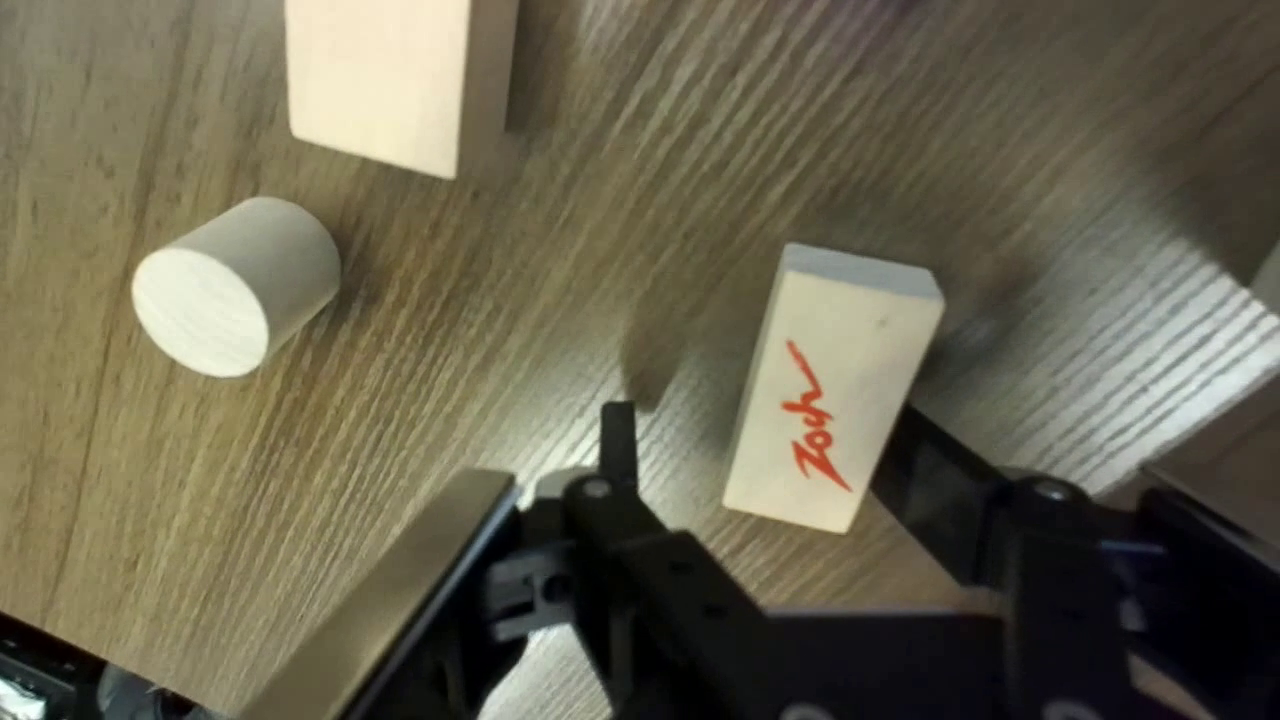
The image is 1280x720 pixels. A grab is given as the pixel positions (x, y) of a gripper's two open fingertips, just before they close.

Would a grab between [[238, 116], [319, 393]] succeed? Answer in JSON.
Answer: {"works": true}

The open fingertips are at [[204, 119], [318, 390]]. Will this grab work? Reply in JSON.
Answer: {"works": true}

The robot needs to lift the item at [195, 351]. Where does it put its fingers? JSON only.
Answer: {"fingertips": [[182, 172], [343, 357]]}

